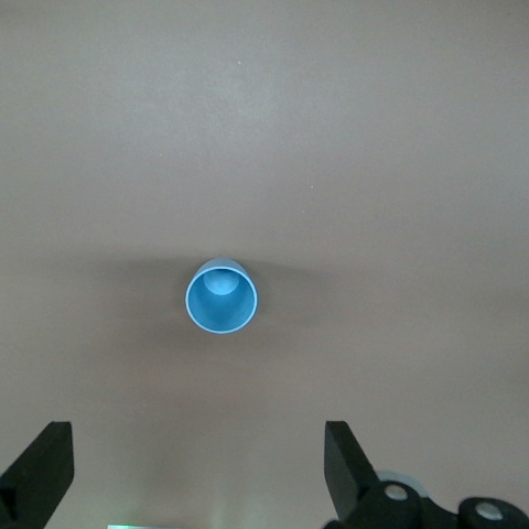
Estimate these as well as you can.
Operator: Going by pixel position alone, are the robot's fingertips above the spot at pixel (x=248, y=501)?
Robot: Yes
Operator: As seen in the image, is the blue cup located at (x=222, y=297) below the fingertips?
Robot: No
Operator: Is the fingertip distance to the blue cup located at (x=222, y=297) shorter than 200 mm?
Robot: No
